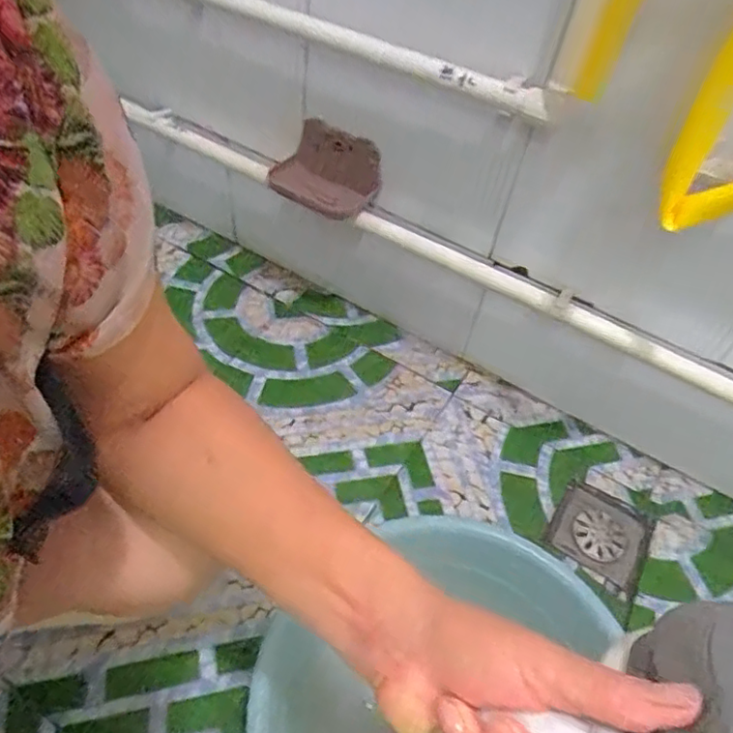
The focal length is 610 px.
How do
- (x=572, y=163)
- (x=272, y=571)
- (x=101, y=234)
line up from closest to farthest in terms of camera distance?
(x=101, y=234)
(x=272, y=571)
(x=572, y=163)

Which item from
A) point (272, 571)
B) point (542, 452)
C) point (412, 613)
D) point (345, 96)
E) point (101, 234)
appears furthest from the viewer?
point (542, 452)

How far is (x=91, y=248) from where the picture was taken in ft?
0.786

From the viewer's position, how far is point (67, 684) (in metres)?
0.613

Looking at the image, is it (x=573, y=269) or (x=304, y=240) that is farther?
(x=304, y=240)

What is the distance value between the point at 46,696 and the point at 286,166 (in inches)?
25.80

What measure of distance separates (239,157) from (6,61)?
722 mm

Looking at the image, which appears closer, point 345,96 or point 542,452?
point 345,96

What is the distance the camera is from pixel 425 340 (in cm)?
93.0

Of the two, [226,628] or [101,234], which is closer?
[101,234]

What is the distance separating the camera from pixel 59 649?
0.635 m

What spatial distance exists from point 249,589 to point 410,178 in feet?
1.731

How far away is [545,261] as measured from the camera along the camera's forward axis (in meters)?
0.761

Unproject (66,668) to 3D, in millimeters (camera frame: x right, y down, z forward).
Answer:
(-308, 310, 622)

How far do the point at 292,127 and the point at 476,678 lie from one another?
73.3 centimetres

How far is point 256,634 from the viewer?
0.651m

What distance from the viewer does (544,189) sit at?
2.202ft

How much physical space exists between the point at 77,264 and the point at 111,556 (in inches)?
8.83

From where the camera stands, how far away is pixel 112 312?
263mm

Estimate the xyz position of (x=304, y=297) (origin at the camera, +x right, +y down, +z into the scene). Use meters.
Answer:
(-0.100, -0.111, 0.974)

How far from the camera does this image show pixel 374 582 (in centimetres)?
28.2

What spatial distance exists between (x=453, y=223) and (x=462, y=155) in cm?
10.4

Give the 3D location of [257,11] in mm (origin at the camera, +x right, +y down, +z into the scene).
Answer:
(-129, -422, 719)
